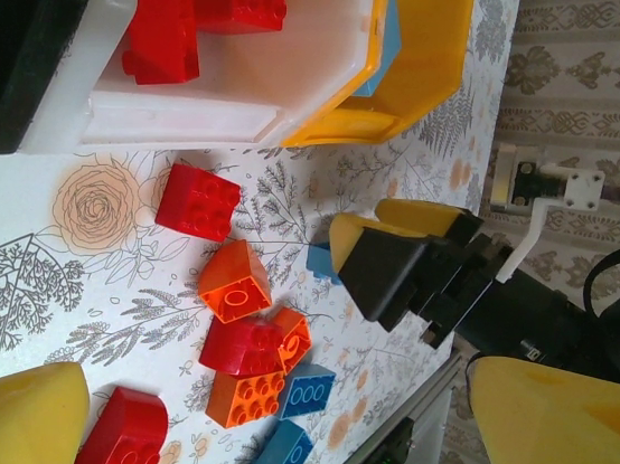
(1) If I put my fingers on the right side of the red lego brick near <119, 454>, from the camera's view, are they between the red lego brick near <119, 454> and the orange brick near <241, 400>?
(A) no (B) yes
Solution: (B) yes
(2) Looking from the camera, where would a wedge on the orange brick near <241, 400> stop it from drifting sideways into the red lego brick near <119, 454>, left or right?
(A) left (B) right
Solution: (A) left
